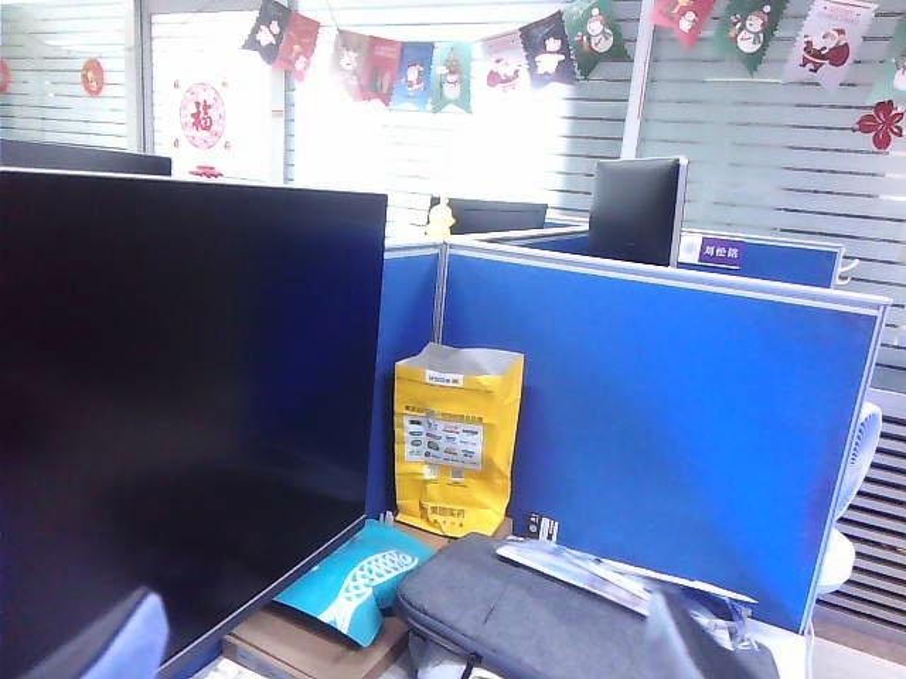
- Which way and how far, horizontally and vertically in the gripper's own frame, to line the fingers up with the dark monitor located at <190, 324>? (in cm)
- left 18.2 cm, down 12.5 cm
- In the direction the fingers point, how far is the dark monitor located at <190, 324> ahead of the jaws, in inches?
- 12.8 in
